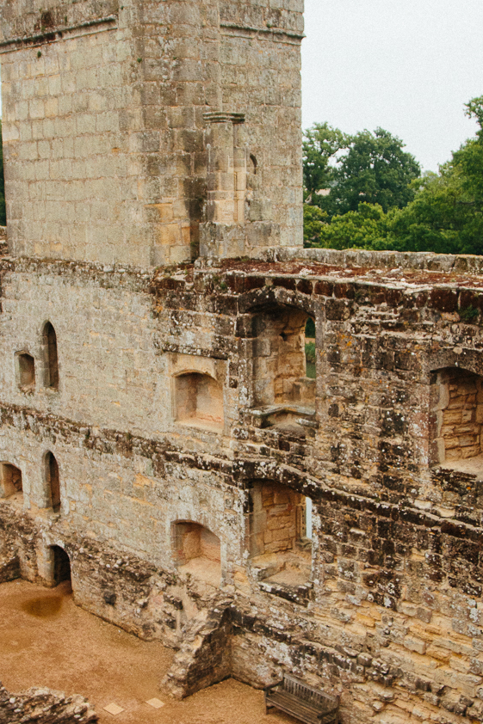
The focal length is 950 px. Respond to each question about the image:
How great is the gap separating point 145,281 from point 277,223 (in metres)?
4.22

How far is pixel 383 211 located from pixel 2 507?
27208mm

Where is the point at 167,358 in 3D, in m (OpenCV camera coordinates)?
(-1.04, -0.04, 13.64)

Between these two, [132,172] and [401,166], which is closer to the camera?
[132,172]

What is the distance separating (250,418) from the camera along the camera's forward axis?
12413mm

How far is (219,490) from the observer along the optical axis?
13003mm

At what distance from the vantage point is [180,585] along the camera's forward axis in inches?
546

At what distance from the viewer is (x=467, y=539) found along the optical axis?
9916mm

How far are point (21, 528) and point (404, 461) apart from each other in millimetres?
9033

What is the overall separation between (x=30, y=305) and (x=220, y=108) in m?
4.93

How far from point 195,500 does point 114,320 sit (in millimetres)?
3040

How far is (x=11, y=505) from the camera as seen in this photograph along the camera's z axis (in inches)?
699

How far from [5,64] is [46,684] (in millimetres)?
9971

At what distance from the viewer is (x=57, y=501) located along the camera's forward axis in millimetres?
16879

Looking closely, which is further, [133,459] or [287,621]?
[133,459]

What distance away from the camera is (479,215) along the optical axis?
31.9 m

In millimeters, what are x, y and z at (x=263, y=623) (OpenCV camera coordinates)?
(297, 3421, 12437)

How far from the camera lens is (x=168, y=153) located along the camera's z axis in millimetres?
13527

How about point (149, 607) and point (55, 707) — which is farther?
point (149, 607)

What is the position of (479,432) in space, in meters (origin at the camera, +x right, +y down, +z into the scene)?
(2.71, 0.81, 10.73)

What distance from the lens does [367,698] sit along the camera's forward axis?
11.1 metres

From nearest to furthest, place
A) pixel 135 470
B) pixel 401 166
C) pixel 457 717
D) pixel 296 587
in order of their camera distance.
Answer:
1. pixel 457 717
2. pixel 296 587
3. pixel 135 470
4. pixel 401 166

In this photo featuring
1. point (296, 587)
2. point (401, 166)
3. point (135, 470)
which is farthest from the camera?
point (401, 166)
